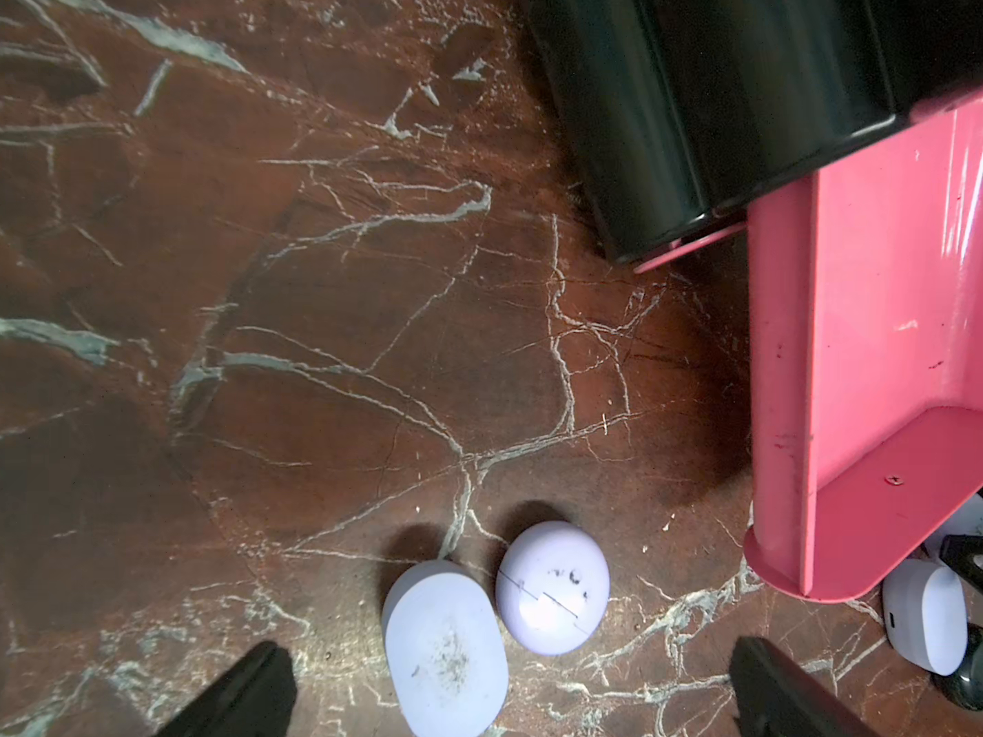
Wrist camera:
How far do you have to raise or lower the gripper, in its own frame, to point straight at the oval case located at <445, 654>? down: 2.4 in
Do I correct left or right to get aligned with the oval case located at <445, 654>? left
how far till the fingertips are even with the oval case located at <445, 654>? approx. 1.7 in
